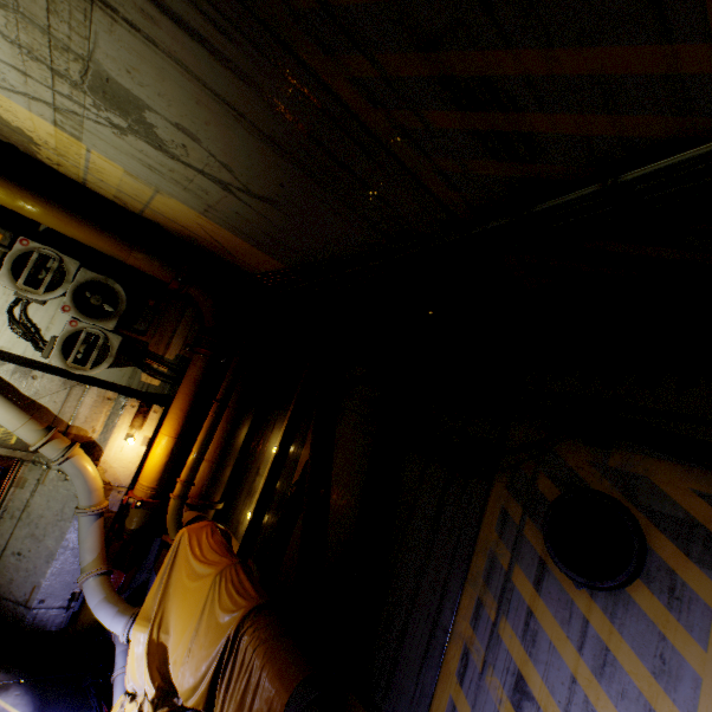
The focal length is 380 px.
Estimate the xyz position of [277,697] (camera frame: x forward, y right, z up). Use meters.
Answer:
(3.89, -0.79, -3.43)

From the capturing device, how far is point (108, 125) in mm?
4230

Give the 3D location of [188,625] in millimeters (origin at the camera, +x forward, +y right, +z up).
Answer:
(5454, -2366, -3796)

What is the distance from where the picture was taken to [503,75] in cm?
214

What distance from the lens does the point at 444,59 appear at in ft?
7.13

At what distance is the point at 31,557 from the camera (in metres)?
6.51

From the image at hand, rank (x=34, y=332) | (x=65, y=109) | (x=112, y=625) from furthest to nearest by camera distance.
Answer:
(x=34, y=332) → (x=112, y=625) → (x=65, y=109)

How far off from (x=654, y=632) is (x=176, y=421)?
7.24m

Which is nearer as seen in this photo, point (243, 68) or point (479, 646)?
point (243, 68)

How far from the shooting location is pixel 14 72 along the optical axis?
3.87m

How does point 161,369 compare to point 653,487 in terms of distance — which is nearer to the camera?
point 653,487

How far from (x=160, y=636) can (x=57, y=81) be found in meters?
7.06

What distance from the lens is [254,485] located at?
811 cm

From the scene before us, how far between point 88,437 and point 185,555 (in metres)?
2.72

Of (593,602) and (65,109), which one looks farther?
(65,109)

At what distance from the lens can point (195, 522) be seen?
6.86m

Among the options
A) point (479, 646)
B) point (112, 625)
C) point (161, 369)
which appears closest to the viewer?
point (479, 646)

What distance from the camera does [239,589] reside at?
5.19 m

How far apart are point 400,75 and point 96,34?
8.24 feet

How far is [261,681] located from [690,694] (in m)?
3.82

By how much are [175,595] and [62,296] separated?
5293mm

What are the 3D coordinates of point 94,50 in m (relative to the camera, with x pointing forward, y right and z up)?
(3.14, -2.18, 2.55)

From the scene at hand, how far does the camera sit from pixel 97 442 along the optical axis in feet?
22.4
